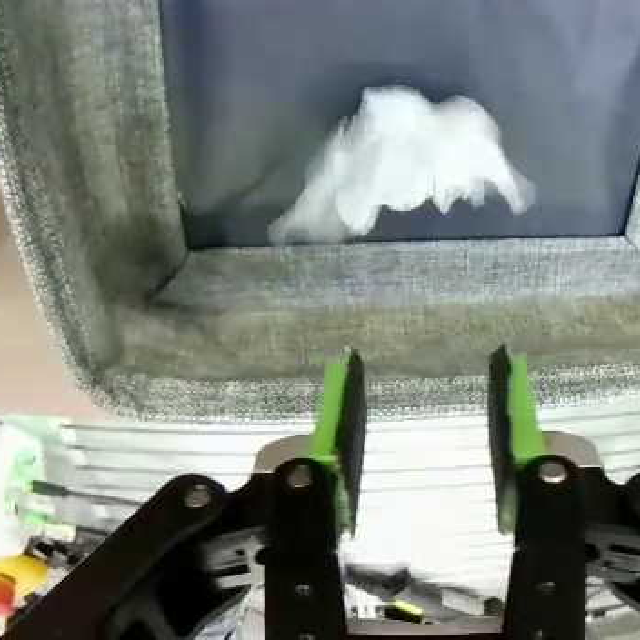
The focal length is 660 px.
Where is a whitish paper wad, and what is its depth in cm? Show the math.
Position in the image: (408, 164)
Edge pixels: (383, 87), (402, 211)
Size in pixels = √((402 − 383)² + (211 − 87)²) = 125 px
True size ≈ 5.4 cm
Distance from the camera = focal length × true size ÷ size in pixels = 660 × 5.4 ÷ 125 = 28.5 cm
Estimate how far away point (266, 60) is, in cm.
24.4
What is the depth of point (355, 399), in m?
0.137
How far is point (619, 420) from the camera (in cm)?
60.9
